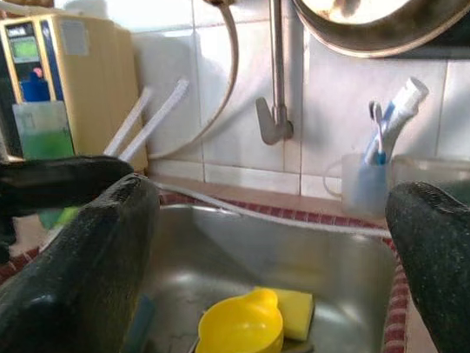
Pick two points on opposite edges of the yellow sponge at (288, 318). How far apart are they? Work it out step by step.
True span ≈ 6.8 cm
Edge pixels: (286, 336), (292, 290)
Span in pixels = √((292 - 286)² + (336 - 290)²) = 46 px
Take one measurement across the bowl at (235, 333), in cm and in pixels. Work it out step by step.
True span ≈ 10.3 cm
Edge pixels: (199, 334), (283, 332)
Span in pixels = √((283 - 199)² + (334 - 332)²) = 84 px
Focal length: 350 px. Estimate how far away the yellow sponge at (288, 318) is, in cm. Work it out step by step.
Depth = focal length × true span / span in pixels = 350 × 6.8 / 46 = 51.7 cm
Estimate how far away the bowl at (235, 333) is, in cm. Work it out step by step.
Depth = focal length × true span / span in pixels = 350 × 10.3 / 84 = 42.9 cm
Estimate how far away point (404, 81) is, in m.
0.477
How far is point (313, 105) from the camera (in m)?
0.542
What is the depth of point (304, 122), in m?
0.555
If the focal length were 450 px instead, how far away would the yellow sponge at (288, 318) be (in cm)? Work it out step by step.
Depth = focal length × true span / span in pixels = 450 × 6.8 / 46 = 66.5 cm
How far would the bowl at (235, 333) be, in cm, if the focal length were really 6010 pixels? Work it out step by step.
Depth = focal length × true span / span in pixels = 6010 × 10.3 / 84 = 736.9 cm
